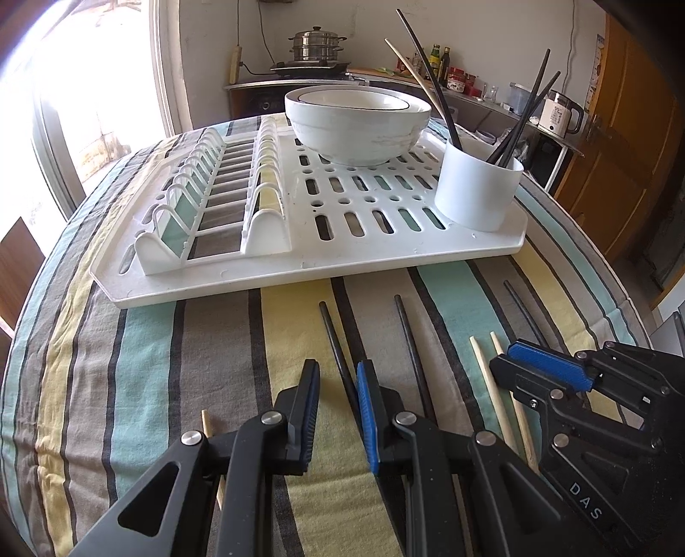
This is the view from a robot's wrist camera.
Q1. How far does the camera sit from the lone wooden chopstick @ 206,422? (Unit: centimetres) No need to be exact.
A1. 11 cm

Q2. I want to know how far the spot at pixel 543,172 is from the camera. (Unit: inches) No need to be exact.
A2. 40 in

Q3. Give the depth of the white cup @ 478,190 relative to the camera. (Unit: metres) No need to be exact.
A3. 0.16 m

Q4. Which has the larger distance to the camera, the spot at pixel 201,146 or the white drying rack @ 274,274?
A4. The spot at pixel 201,146

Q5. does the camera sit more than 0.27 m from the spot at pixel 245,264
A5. No

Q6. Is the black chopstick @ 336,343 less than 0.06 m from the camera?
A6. No

